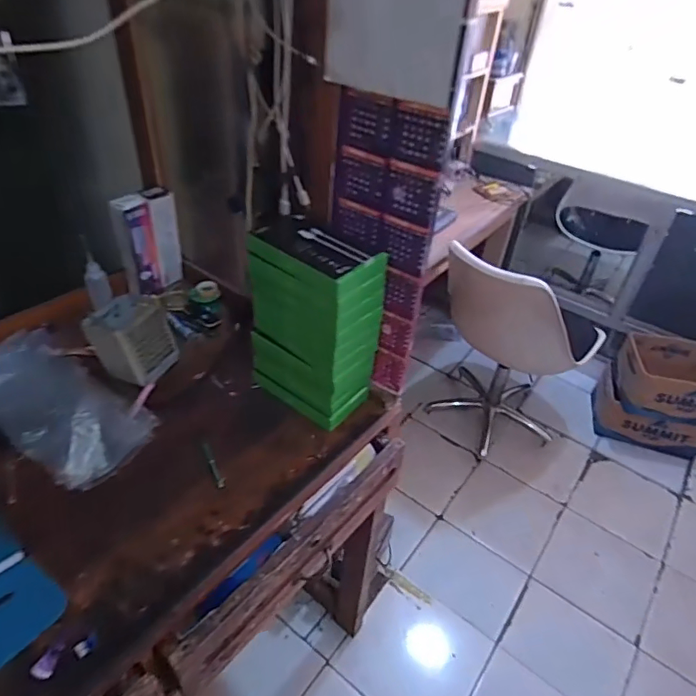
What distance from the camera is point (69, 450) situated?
0.650m

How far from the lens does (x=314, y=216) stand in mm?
669

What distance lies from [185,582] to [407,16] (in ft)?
2.019

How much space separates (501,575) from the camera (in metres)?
1.439

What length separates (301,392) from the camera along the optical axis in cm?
71.2

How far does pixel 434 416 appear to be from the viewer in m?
1.830

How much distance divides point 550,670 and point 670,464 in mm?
820

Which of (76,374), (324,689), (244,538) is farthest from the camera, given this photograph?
(324,689)

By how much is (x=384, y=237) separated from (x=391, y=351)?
168 mm

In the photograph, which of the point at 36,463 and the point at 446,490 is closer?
the point at 36,463

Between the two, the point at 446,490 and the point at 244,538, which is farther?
the point at 446,490

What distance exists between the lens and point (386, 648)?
1.201 metres

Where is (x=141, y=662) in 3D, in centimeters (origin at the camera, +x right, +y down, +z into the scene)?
(-20.6, 31.5, 51.4)

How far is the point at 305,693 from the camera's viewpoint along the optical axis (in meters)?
1.136

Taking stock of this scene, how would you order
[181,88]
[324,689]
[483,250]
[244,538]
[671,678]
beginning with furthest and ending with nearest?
1. [483,250]
2. [671,678]
3. [324,689]
4. [181,88]
5. [244,538]

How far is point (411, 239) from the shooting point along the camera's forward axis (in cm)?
61.5

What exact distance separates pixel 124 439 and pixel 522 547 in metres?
1.231

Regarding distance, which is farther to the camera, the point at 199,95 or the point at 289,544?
the point at 199,95

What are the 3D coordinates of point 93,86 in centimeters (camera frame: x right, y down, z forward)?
(-39.3, -40.4, 79.6)

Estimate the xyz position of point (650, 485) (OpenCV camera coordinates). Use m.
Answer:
(0.995, 0.452, 1.692)

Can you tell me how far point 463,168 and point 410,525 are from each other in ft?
3.921

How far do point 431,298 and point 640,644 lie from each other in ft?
4.303

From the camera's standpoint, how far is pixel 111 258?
3.017ft
